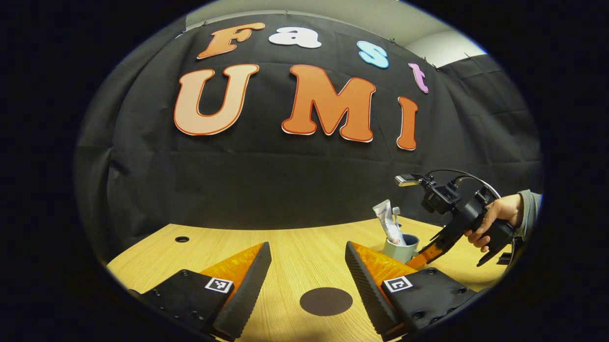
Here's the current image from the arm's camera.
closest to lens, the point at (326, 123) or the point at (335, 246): point at (335, 246)
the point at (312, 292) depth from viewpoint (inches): 8.7
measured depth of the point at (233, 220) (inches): 19.9
